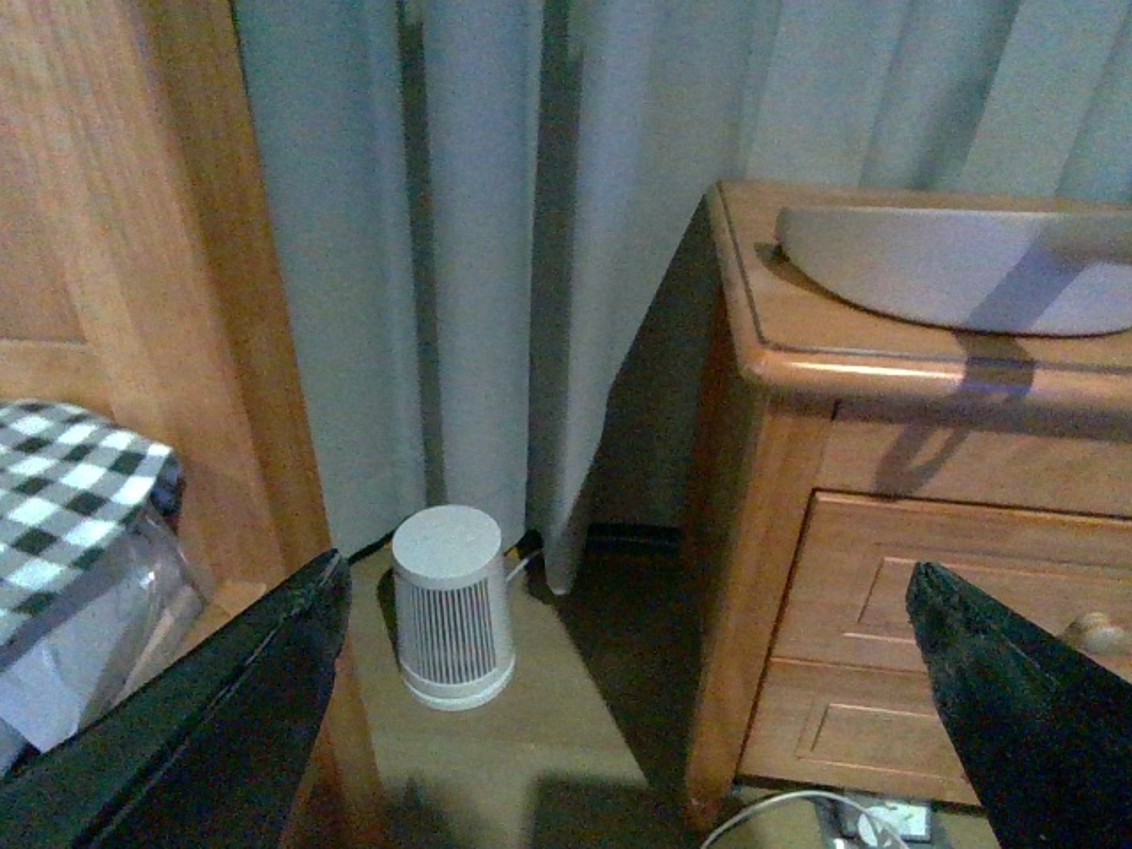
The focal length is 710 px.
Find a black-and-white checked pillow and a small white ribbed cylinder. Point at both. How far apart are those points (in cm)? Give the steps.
Black-and-white checked pillow: at (71, 504), depth ≈ 27.1 cm
Small white ribbed cylinder: at (451, 607), depth ≈ 70.6 cm
Offset across the image ≈ 16.5 cm
Depth offset = 70.6 - 27.1 = 43.5 cm
Total distance = sqrt(offset across the image^2 + depth offset^2) = sqrt(16.5^2 + 43.5^2) = 46.5 cm
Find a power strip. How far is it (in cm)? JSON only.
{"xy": [885, 823], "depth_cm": 61.9}
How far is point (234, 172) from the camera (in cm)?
28.8
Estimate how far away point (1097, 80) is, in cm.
59.1
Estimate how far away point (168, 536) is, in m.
0.305
